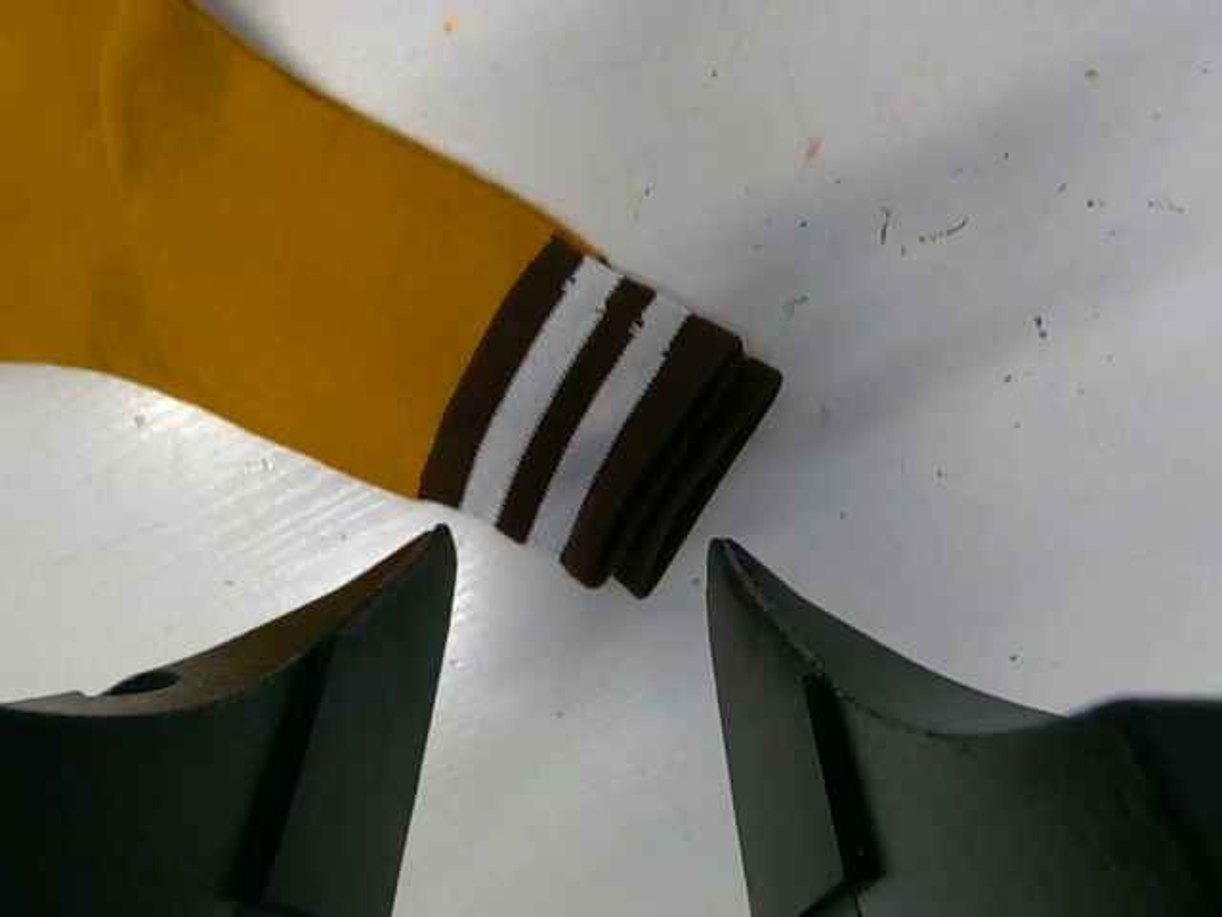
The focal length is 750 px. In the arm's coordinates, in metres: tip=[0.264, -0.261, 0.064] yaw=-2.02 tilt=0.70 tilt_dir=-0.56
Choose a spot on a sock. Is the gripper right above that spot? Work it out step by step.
Sock: at (226, 243)
Spot straight below the gripper: (569, 497)
Gap right in the picture ≈ -0.083 m
Gap up in the picture ≈ 0.063 m
Picture right, in the arm's axes = (cos(yaw), sin(yaw)) = (cos(-2.02), sin(-2.02)) = (-0.434, -0.901)
Picture up, in the arm's axes = (-sin(yaw), cos(yaw)) = (0.901, -0.434)
Move = gap right × picture right + gap up × picture up = -0.083 × (-0.434, -0.901) + 0.063 × (0.901, -0.434) = (0.093, 0.047) m
Target = tip + move = (0.264, -0.261) + (0.093, 0.047) = (0.357, -0.214) m
Distance to move = √(0.093² + 0.047²) = 0.104 m
Lined up (within 0.02 m)? 0.104 ≥ 0.02, so no
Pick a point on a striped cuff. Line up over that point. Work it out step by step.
Striped cuff: at (600, 415)
Spot straight below the gripper: (569, 497)
Gap right in the picture ≈ 0.008 m
Gap up in the picture ≈ 0.022 m
Picture right, in the arm's axes = (cos(yaw), sin(yaw)) = (cos(-2.02), sin(-2.02)) = (-0.434, -0.901)
Picture up, in the arm's axes = (-sin(yaw), cos(yaw)) = (0.901, -0.434)
Move = gap right × picture right + gap up × picture up = 0.008 × (-0.434, -0.901) + 0.022 × (0.901, -0.434) = (0.016, -0.017) m
Target = tip + move = (0.264, -0.261) + (0.016, -0.017) = (0.280, -0.278) m
Distance to move = √(0.016² + (-0.017)²) = 0.023 m
Lined up before moving (within 0.02 m)? 0.023 ≥ 0.02, so no
